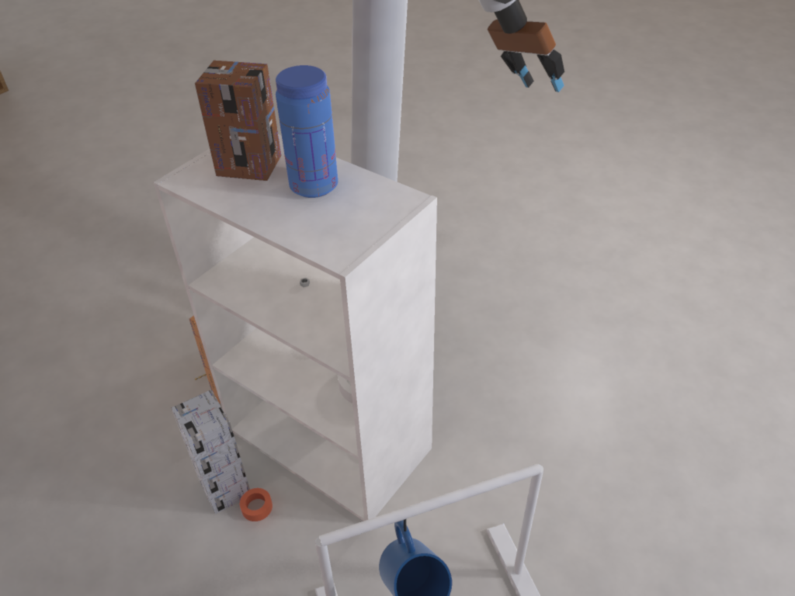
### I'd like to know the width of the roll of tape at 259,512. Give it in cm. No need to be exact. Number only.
5

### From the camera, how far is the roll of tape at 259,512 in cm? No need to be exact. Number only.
118

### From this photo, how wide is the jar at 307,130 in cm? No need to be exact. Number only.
6

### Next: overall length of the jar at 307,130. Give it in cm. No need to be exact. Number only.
16

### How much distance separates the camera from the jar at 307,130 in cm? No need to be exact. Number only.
84

